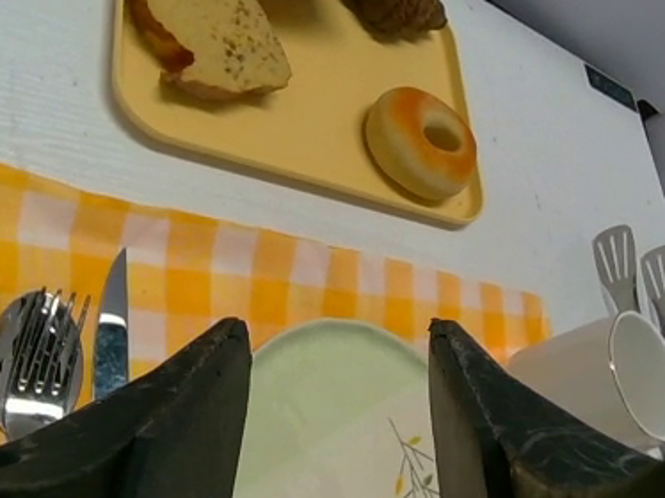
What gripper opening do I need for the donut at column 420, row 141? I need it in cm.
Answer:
About 9.0 centimetres.
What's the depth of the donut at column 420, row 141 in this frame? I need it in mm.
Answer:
I'd estimate 498 millimetres.
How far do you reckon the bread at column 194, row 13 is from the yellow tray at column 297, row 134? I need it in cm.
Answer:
roughly 10.2 centimetres
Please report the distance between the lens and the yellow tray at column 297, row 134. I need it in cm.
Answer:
About 47.5 centimetres from the camera.
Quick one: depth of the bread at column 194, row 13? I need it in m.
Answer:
Close to 0.420 metres.
